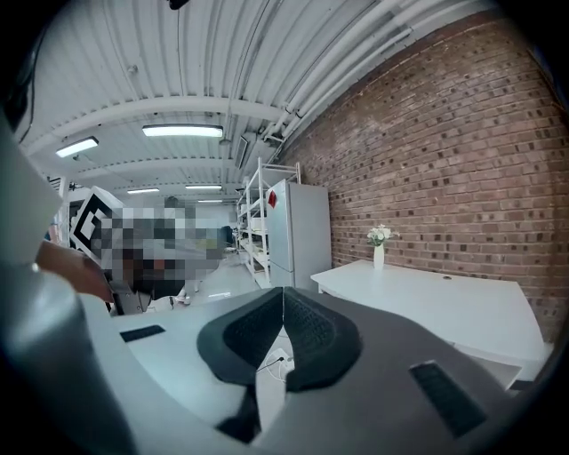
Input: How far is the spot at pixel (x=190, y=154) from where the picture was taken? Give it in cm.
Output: The camera is 274.5 cm from the spot at pixel (x=190, y=154).
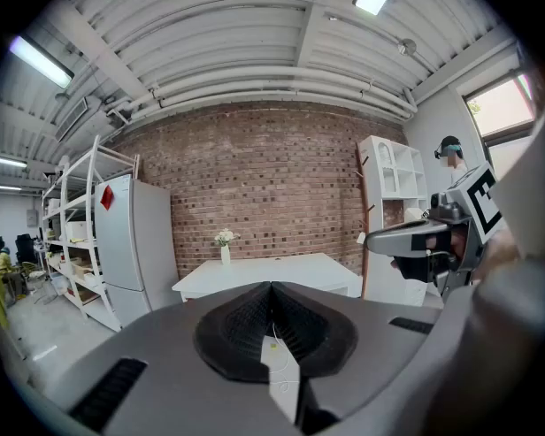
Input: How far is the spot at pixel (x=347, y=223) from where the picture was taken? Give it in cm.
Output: The camera is 140.8 cm from the spot at pixel (x=347, y=223).
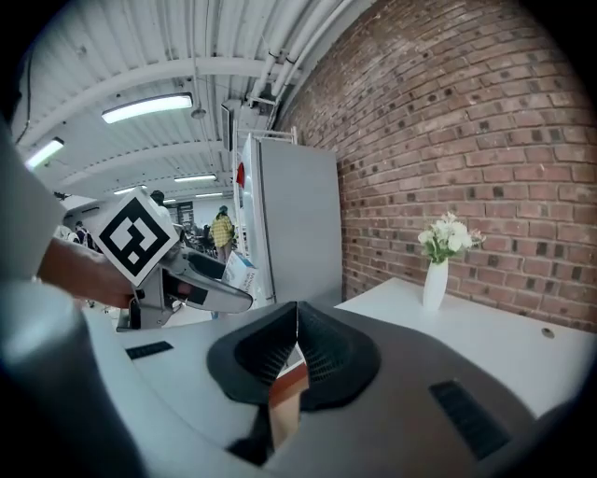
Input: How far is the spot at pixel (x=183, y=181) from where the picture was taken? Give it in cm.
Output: The camera is 347.0 cm from the spot at pixel (x=183, y=181).
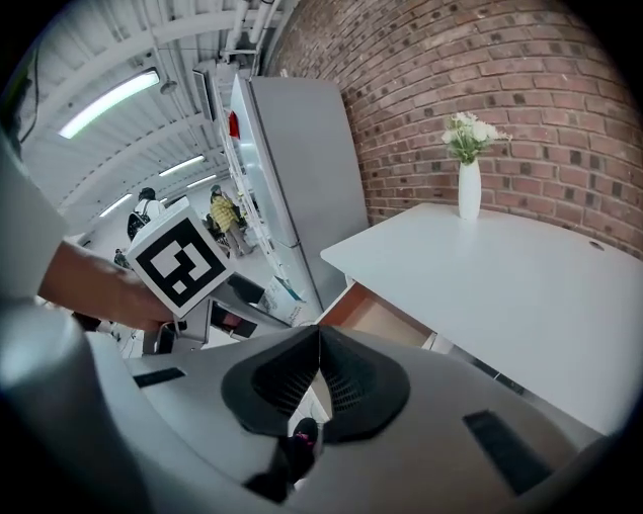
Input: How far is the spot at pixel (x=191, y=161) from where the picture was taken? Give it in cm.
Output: The camera is 289.4 cm from the spot at pixel (x=191, y=161).
